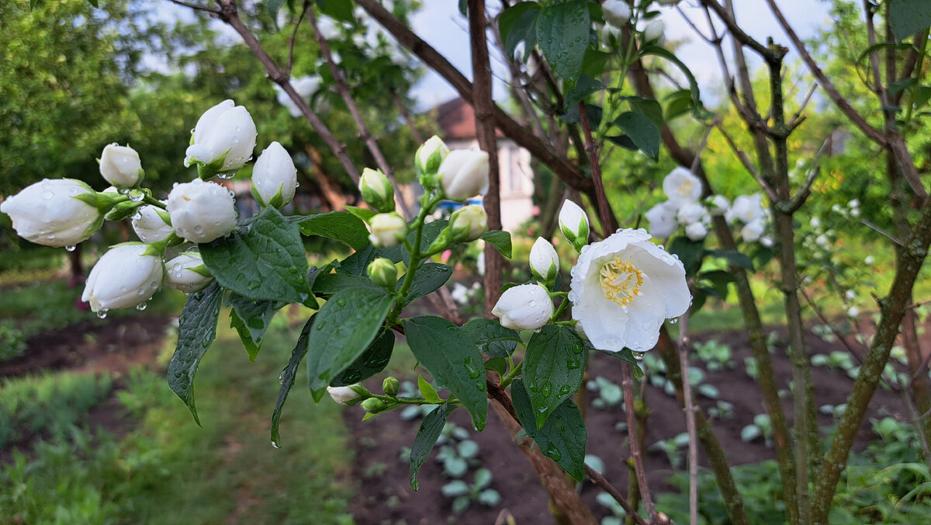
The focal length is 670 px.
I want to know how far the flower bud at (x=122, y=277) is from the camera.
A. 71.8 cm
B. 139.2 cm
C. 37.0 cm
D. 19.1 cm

D

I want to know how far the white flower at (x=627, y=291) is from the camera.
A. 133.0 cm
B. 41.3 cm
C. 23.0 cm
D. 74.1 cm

C

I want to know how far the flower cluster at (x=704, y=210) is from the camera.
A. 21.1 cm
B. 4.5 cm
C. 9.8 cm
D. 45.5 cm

D

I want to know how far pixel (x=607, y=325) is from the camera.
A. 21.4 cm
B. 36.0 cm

A

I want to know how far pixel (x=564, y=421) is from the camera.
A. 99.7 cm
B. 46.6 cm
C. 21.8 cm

C

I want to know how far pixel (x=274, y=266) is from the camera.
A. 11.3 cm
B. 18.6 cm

B

